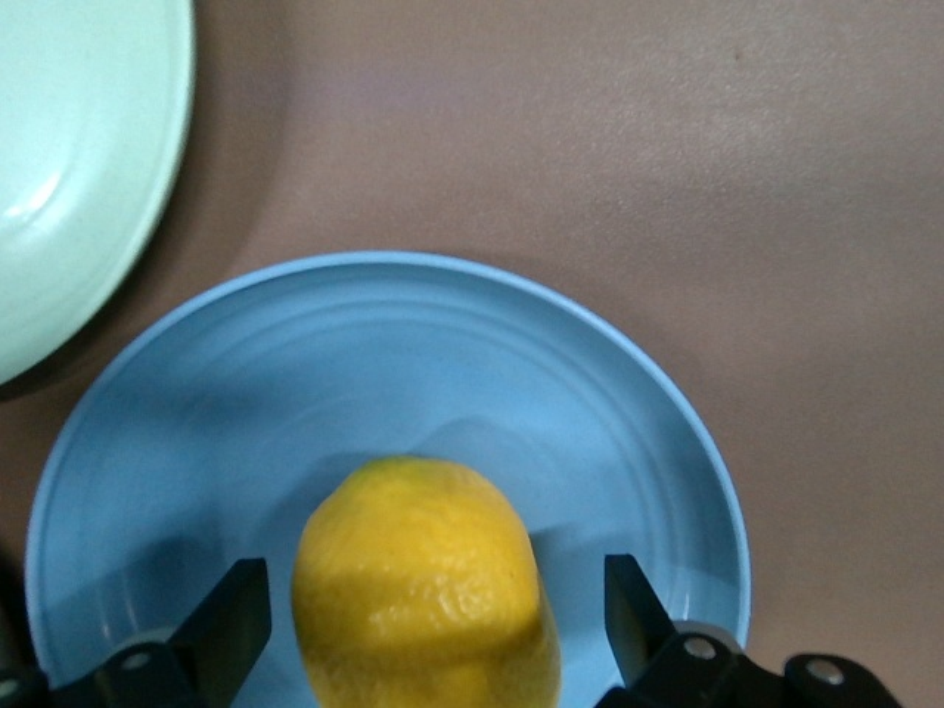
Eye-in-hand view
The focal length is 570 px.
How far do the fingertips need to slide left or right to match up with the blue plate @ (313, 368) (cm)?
About 3.3 cm left.
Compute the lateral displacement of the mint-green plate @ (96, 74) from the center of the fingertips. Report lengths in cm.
Maybe 8.6 cm left.
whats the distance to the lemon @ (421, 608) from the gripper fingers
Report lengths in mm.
Around 43 mm to the lemon @ (421, 608).
